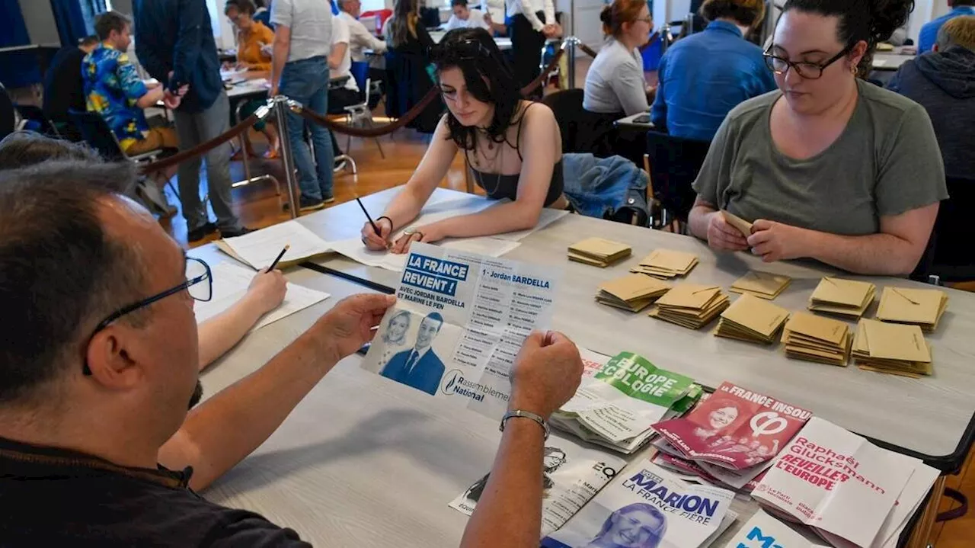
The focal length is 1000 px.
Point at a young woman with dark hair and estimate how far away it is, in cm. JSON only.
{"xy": [487, 143], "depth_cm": 243.7}
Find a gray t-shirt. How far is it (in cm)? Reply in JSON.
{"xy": [829, 177], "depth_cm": 187.2}
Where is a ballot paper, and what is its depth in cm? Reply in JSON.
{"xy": [461, 325], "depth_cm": 143.7}
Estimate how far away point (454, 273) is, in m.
1.47
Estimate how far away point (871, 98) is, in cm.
184.7
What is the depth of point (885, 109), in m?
1.83
